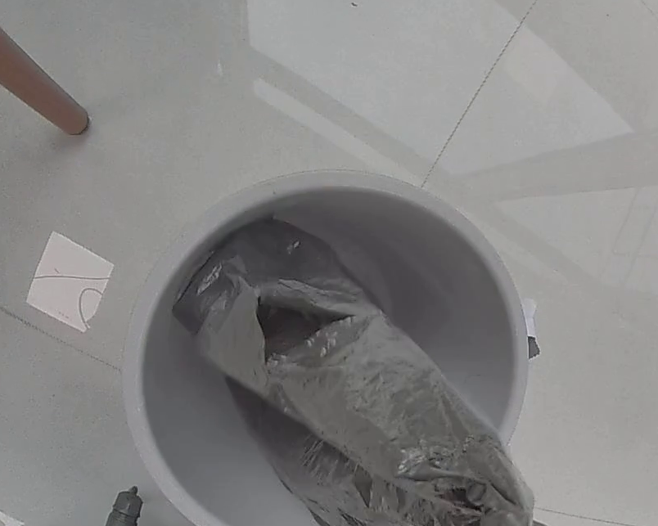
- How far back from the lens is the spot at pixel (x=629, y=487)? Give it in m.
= 0.502
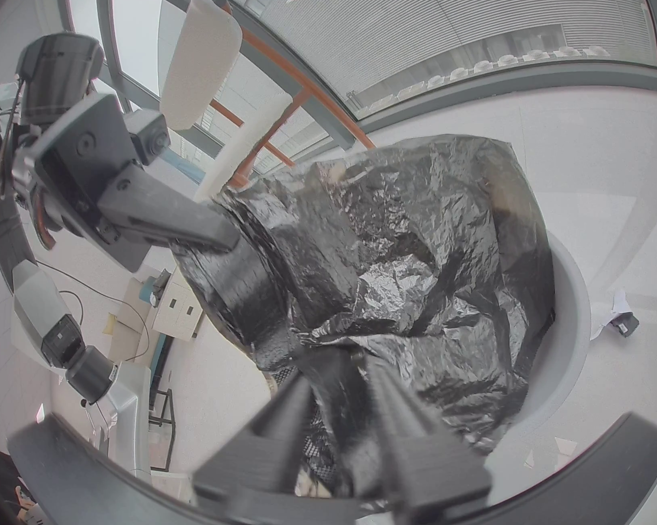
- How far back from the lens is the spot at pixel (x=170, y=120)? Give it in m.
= 0.509
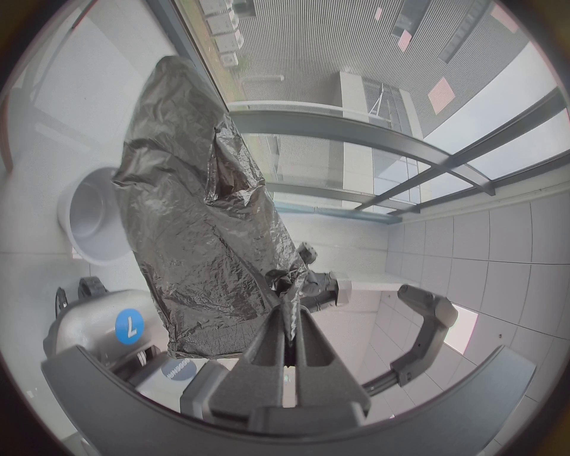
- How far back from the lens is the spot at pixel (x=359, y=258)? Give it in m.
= 3.605
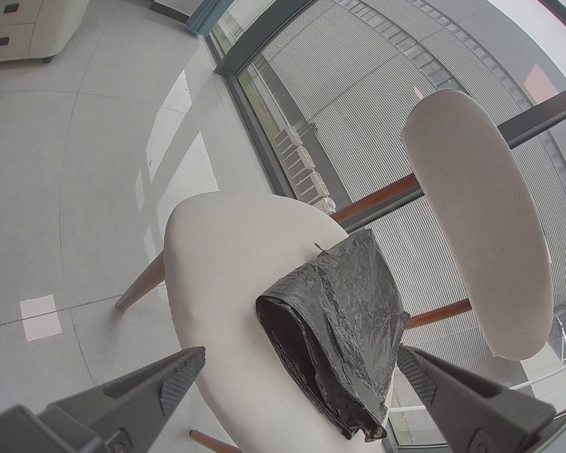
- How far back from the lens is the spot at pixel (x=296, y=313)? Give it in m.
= 0.126
